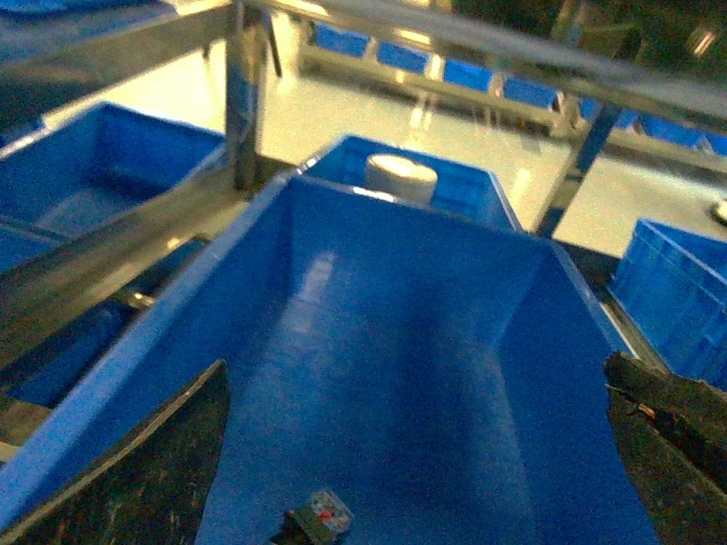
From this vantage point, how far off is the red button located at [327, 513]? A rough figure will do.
34 centimetres
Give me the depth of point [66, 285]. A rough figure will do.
54 centimetres
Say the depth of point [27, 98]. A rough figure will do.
43 centimetres
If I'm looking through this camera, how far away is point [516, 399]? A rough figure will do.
52 centimetres
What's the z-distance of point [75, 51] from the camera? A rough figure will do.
47 centimetres
